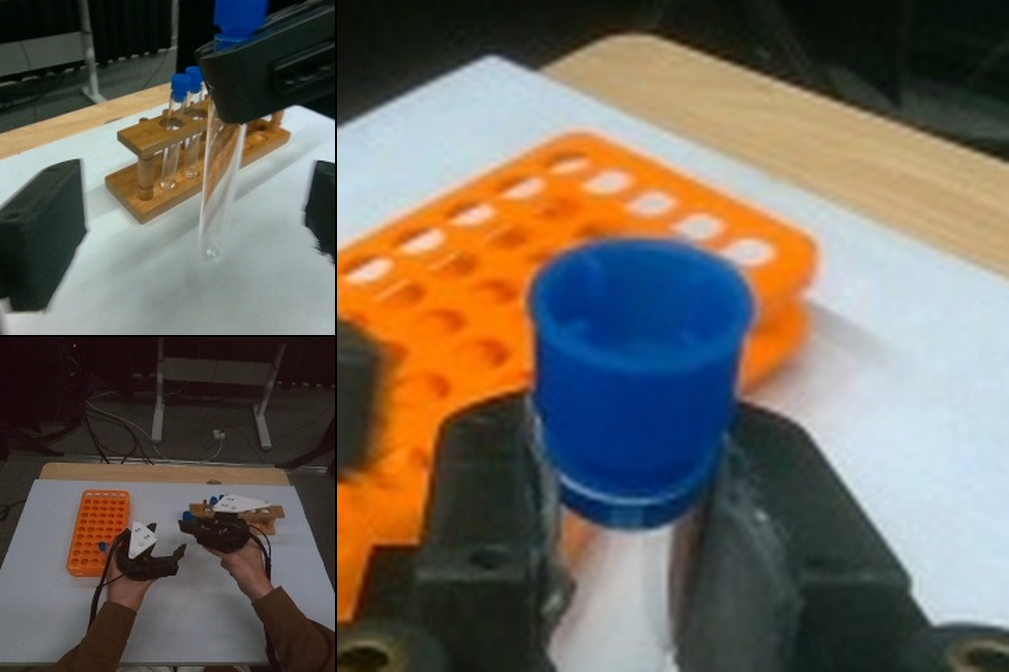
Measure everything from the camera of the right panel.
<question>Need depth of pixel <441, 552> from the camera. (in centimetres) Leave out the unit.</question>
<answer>7.3</answer>
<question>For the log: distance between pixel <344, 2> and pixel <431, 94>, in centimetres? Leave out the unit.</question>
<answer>75.8</answer>
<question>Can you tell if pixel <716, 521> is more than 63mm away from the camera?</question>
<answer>Yes.</answer>
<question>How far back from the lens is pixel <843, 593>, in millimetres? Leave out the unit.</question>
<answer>73</answer>
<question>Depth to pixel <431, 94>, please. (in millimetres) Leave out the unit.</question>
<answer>569</answer>
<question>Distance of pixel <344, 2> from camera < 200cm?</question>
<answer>Yes.</answer>
